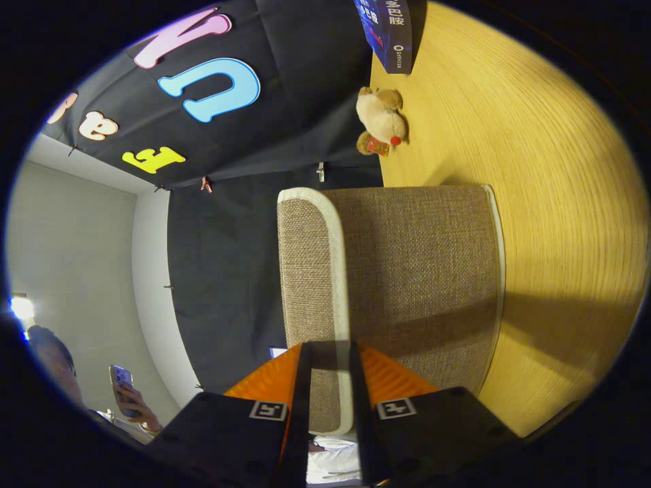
depth of the surface at (251, 265)
A rough figure will do. Answer in a sentence. -> The depth is 44 inches.
How far off is the surface at (481, 153) from whoever took this picture? A rough figure will do. Answer in a sentence. -> The surface at (481, 153) sits about 6 inches away.
Which of the surface at (363, 241) and the surface at (171, 361) is at the greater distance from the camera? Tell me briefly. -> the surface at (171, 361)
